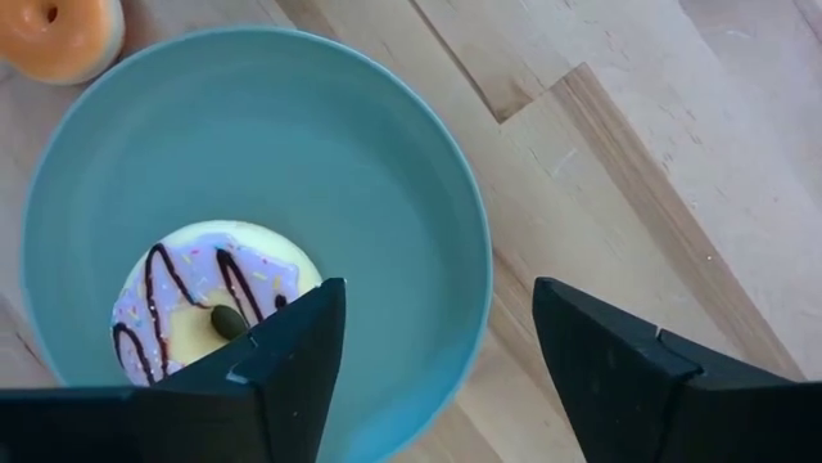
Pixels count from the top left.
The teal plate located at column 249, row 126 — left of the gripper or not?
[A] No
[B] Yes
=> B
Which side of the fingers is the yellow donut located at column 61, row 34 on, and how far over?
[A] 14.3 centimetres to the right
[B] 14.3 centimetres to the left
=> B
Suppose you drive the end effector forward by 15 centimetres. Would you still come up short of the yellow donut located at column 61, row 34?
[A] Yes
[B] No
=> B
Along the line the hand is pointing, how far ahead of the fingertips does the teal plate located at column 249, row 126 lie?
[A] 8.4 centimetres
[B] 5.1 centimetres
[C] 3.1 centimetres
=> A
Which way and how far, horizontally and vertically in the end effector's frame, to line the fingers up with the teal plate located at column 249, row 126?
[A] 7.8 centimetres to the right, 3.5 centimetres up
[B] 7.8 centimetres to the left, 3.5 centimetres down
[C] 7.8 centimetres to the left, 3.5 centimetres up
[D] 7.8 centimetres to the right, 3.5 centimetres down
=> C
